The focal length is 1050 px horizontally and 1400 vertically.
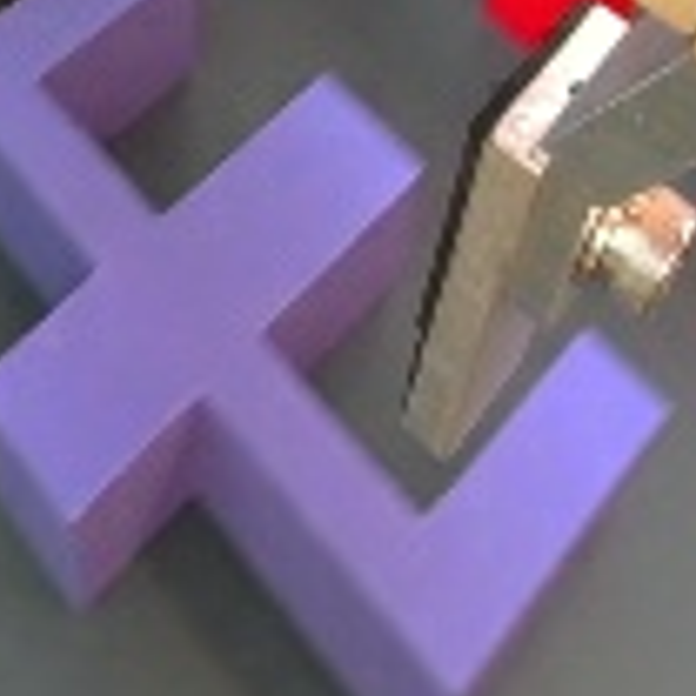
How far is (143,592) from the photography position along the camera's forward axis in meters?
0.215

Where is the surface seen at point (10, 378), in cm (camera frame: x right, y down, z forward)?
(-6.5, 0.4, 19.7)

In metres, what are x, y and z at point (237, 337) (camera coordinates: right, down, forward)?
(-0.022, -0.002, 0.211)

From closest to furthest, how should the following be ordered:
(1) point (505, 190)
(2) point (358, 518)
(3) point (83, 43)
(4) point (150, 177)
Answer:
(1) point (505, 190), (2) point (358, 518), (3) point (83, 43), (4) point (150, 177)

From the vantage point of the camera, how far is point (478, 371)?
13.6cm

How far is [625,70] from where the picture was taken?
0.113m

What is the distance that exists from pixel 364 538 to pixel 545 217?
8.6cm

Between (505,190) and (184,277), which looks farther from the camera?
(184,277)

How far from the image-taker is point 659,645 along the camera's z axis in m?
0.232

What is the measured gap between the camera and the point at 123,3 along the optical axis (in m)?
0.248

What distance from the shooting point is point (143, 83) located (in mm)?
267

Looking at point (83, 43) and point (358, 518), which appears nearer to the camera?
point (358, 518)

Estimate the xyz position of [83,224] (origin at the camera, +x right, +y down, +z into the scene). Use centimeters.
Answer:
(-5.6, -2.0, 21.7)

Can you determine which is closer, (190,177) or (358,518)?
(358,518)

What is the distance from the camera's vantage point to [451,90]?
29.6 centimetres

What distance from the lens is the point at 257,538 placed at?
21.4 centimetres

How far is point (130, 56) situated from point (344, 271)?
2.87 inches

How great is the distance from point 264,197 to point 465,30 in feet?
0.338

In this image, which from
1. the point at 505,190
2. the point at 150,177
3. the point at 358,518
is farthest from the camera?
the point at 150,177

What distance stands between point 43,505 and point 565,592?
0.365ft

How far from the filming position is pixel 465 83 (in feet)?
0.976

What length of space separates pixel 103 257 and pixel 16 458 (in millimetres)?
38
